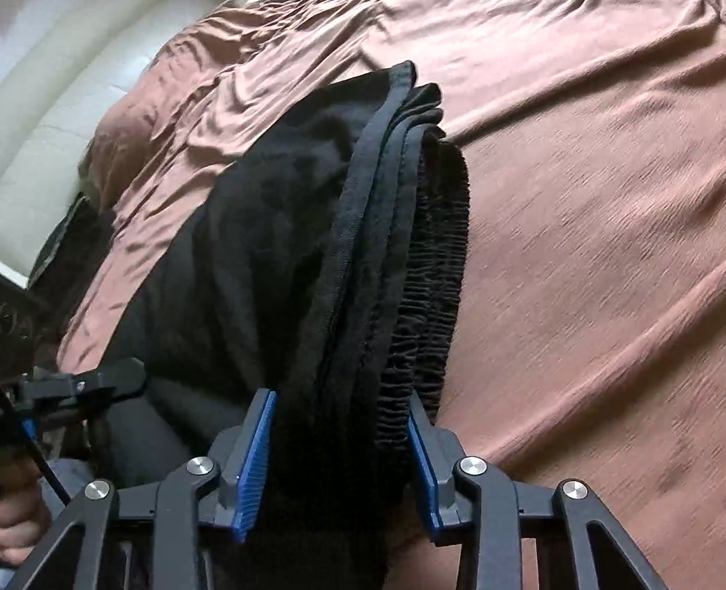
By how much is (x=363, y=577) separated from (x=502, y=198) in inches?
6.74

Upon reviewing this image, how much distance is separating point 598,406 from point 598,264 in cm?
5.6

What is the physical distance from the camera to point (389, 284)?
0.352 feet

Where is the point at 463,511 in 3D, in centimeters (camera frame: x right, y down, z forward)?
(2.3, 4.7, 6.6)

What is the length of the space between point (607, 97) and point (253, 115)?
0.361 meters

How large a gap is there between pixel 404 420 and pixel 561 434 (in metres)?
0.055

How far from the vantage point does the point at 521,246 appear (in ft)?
0.468

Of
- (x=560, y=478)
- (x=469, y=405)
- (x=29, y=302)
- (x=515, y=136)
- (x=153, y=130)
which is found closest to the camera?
(x=560, y=478)

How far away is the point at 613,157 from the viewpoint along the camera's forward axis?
13.1 centimetres

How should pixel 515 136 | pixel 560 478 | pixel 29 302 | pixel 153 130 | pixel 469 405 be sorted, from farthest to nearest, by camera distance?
1. pixel 153 130
2. pixel 29 302
3. pixel 515 136
4. pixel 469 405
5. pixel 560 478

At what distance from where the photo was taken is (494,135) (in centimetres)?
18.0

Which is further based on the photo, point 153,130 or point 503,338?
point 153,130

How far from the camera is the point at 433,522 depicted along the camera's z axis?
64 mm

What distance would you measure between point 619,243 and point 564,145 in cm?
6.4

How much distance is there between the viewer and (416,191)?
0.374ft

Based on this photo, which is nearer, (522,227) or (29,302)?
(522,227)

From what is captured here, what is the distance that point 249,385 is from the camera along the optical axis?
0.123 metres

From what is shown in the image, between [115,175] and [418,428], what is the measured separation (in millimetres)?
869

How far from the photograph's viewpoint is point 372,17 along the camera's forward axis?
0.333 metres

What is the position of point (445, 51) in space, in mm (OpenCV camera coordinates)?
(73, -204, 244)

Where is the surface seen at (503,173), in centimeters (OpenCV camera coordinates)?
(7.2, -6.1, 16.5)

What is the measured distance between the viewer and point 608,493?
0.081 meters
